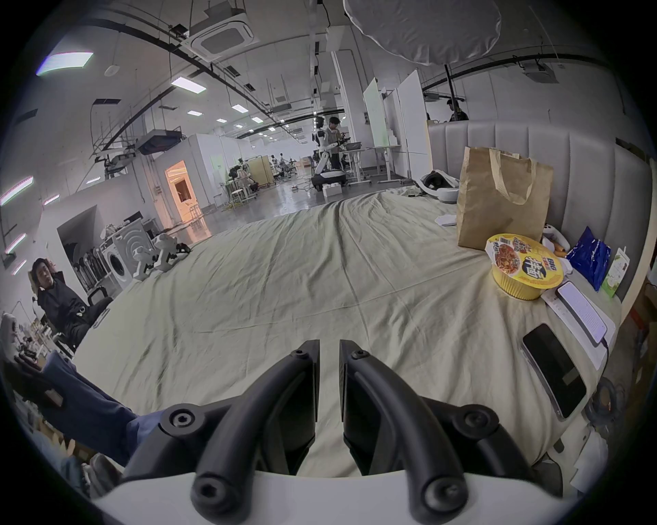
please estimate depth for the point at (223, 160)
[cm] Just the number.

599.5

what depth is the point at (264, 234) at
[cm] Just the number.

78.3

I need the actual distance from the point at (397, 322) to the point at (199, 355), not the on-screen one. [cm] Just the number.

36.9

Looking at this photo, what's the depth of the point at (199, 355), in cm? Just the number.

29.4

